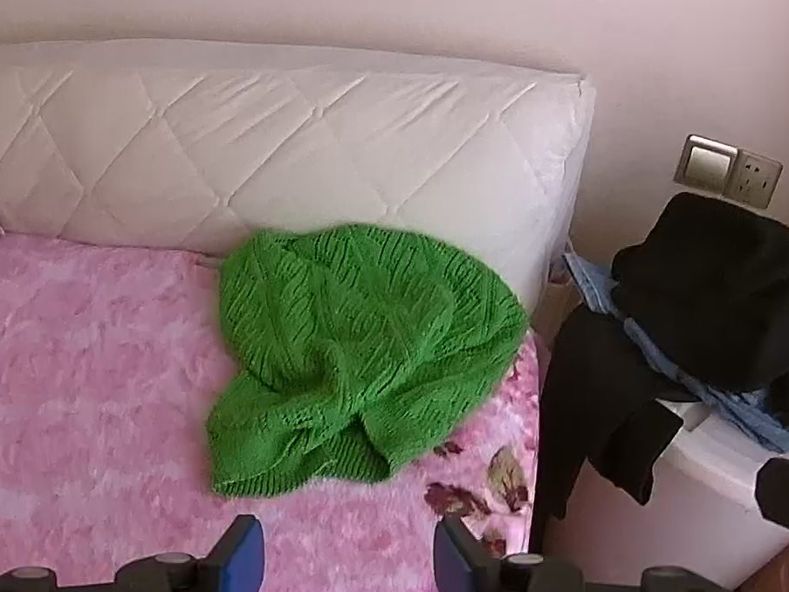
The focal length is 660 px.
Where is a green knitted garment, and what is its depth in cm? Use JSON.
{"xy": [363, 338], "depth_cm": 72.0}
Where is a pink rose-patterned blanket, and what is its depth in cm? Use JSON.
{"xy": [34, 424], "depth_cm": 70.5}
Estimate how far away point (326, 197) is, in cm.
81.3
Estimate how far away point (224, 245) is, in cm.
89.3
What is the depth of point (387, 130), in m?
0.775
